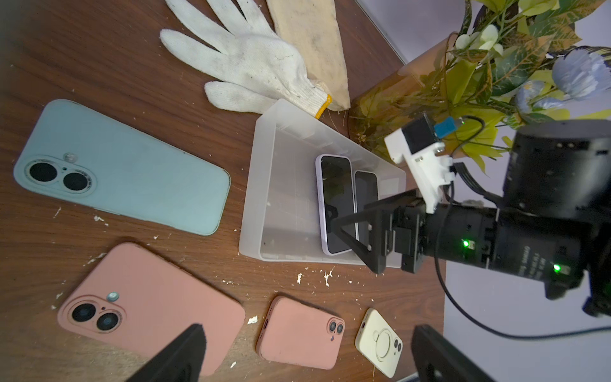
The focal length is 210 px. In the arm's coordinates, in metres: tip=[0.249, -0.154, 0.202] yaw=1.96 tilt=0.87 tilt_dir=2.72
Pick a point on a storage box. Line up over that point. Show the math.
Storage box: pixel (256, 185)
Spot straight below the gripper: (195, 264)
Gap right in the picture ~ 0.058 m
Gap up in the picture ~ 0.084 m
Picture right, in the arm's axes = (cos(yaw), sin(yaw)) = (cos(1.96), sin(1.96)) = (-0.379, 0.925)
Picture up, in the arm's axes = (-sin(yaw), cos(yaw)) = (-0.925, -0.379)
Move = gap right * picture right + gap up * picture up = 0.058 * (-0.379, 0.925) + 0.084 * (-0.925, -0.379) = (-0.100, 0.022) m
New position = tip + move = (0.249, -0.154) + (-0.100, 0.022) = (0.149, -0.132) m
Distance to move = sqrt((-0.100)**2 + 0.022**2) = 0.102 m
Lined up before the move (within 0.02 m)? 0.102 >= 0.02, so no
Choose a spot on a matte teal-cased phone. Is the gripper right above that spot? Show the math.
Matte teal-cased phone: pixel (132, 178)
Spot straight below the gripper: (195, 264)
Gap right in the picture ~ -0.059 m
Gap up in the picture ~ 0.081 m
Picture right, in the arm's axes = (cos(yaw), sin(yaw)) = (cos(1.96), sin(1.96)) = (-0.379, 0.925)
Picture up, in the arm's axes = (-sin(yaw), cos(yaw)) = (-0.925, -0.379)
Move = gap right * picture right + gap up * picture up = -0.059 * (-0.379, 0.925) + 0.081 * (-0.925, -0.379) = (-0.053, -0.085) m
New position = tip + move = (0.249, -0.154) + (-0.053, -0.085) = (0.196, -0.239) m
Distance to move = sqrt((-0.053)**2 + (-0.085)**2) = 0.100 m
Lined up (within 0.02 m)? 0.100 >= 0.02, so no
